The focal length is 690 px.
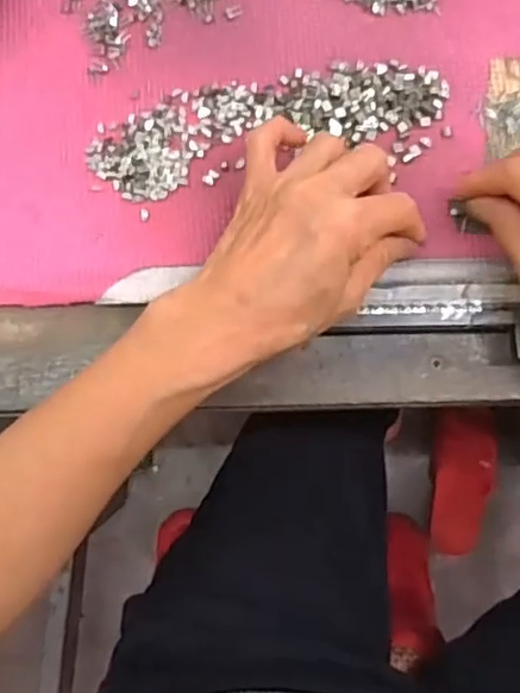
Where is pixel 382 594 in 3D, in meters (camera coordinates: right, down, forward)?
(0.103, 0.206, 0.590)

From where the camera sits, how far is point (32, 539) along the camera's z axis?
302 mm

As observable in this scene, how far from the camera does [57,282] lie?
1.260 ft

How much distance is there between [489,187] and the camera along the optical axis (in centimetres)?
32.8

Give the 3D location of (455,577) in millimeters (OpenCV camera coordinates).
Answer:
(285, 333, 1024)

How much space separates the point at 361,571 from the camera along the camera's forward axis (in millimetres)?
569

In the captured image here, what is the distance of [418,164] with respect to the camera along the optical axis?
14.96 inches

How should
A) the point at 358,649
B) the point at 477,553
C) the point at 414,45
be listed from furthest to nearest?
the point at 477,553
the point at 358,649
the point at 414,45

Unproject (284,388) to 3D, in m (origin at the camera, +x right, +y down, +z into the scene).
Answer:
(0.014, 0.022, 0.380)

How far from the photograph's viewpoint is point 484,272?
37.1 cm

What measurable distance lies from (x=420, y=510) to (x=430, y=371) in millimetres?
717

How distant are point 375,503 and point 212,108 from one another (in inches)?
14.80

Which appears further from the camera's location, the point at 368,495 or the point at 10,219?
the point at 368,495

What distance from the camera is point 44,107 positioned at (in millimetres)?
394

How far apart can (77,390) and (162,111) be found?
173 mm

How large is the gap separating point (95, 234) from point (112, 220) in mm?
12

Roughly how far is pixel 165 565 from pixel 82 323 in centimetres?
28.4

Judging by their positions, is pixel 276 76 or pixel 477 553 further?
pixel 477 553

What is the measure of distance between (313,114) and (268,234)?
0.356ft

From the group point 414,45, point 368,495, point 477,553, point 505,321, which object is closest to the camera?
point 505,321

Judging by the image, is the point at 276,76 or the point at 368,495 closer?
the point at 276,76

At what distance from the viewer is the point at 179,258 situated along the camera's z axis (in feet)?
1.255

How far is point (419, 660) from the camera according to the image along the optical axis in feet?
1.966
